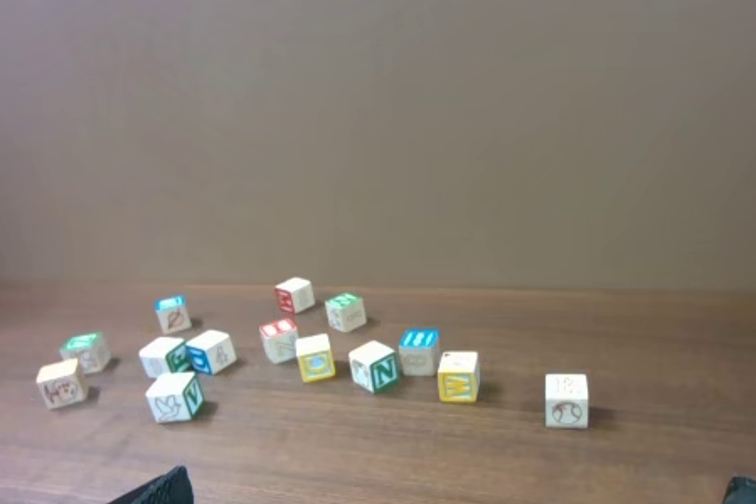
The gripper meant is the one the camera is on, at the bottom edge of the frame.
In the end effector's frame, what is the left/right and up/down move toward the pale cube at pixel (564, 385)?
right by 3.1 inches; down by 6.0 inches
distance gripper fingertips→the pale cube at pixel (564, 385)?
12.5 inches
